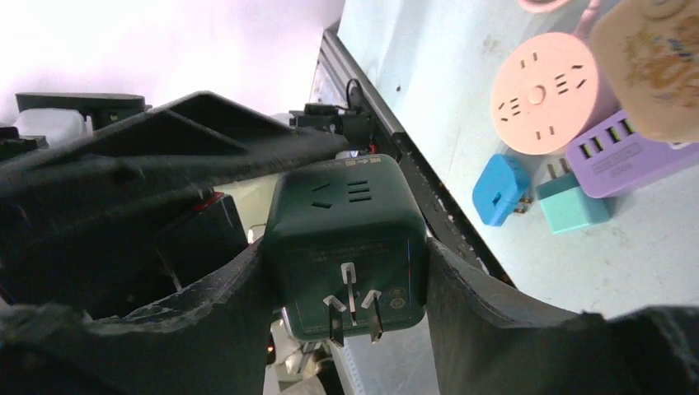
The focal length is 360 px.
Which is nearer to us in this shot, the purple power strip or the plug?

the plug

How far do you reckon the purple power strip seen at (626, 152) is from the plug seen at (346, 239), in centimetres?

23.3 centimetres

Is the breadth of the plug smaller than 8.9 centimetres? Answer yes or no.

yes

